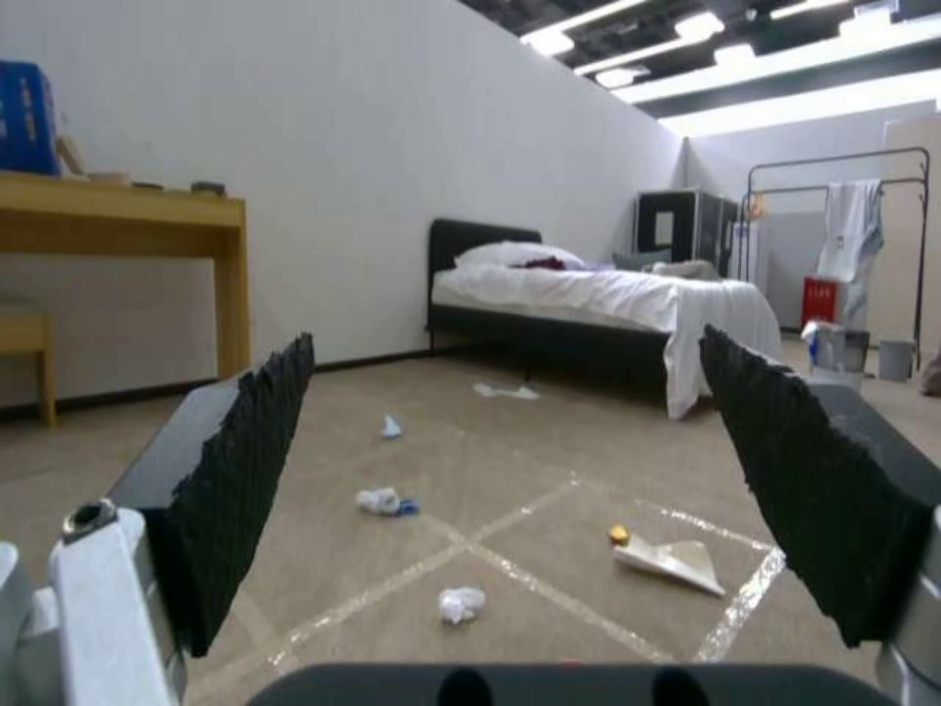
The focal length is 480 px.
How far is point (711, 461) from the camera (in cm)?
193.6
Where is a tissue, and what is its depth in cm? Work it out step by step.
Pixel: (462, 604)
Opposite edges: (438, 605), (483, 605)
Apparent size = 483 - 438 = 45 px
Physical size ≈ 10.1 cm
Distance = focal length × physical size / apparent size = 480 × 10.1 / 45 = 107.7 cm
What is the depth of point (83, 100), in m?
2.20
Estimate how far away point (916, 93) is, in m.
5.55
